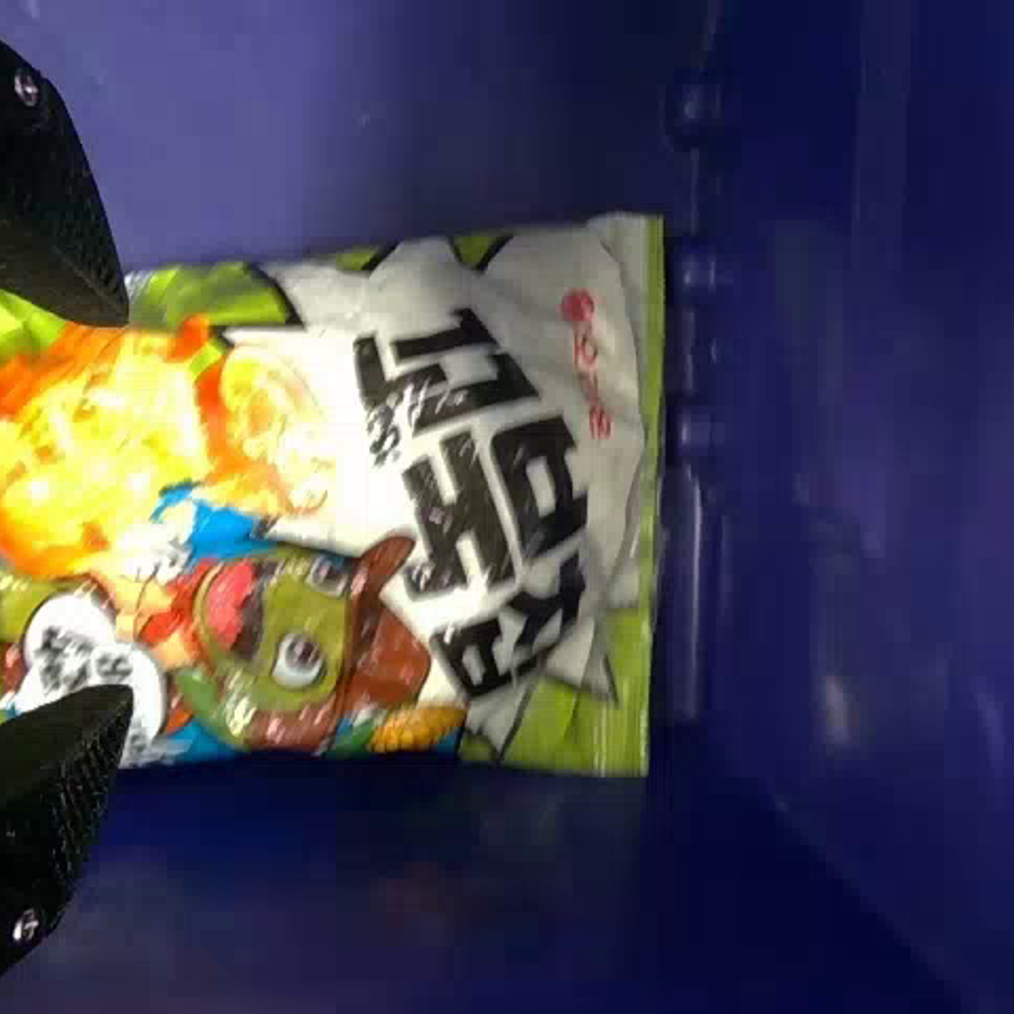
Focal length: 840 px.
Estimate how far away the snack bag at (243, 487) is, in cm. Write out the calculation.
True span ≈ 13.2 cm
Edges: (241, 262), (247, 750)
Span in the image = √((247 − 241)² + (750 − 262)²) = 488 px
Distance = focal length × true span ÷ span in the image = 840 × 13.2 ÷ 488 = 22.7 cm
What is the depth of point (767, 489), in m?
0.239
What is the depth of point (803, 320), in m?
0.218
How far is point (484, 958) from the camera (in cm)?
18.3
